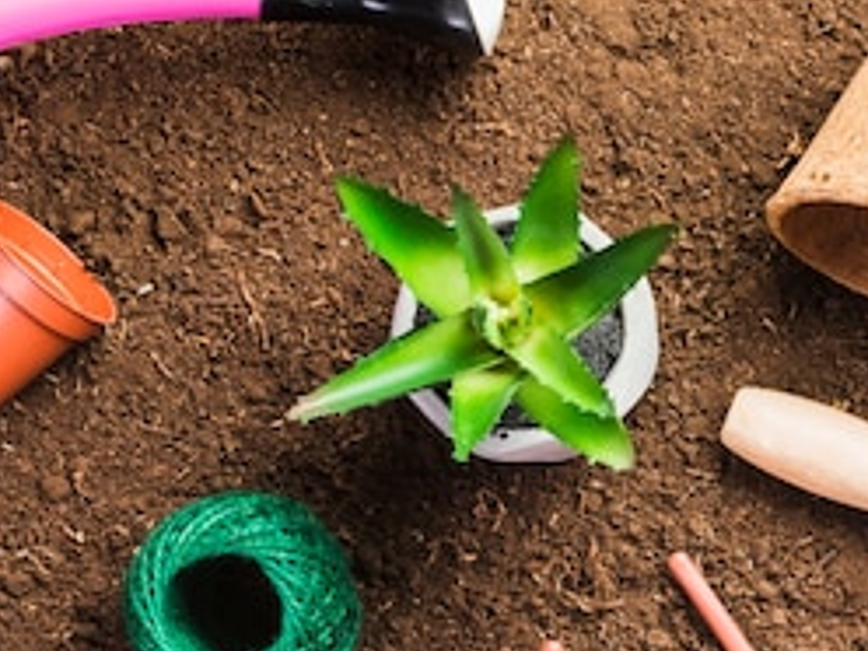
physical length of the green seedling sprout located at <498, 313> - 109 millimetres
sensor-to-white plant pot located at <617, 376> distance - 935 millimetres
breadth of the white plant pot located at <617, 376> - 76 millimetres
the green seedling sprout located at <498, 313> distance from lens - 848 millimetres
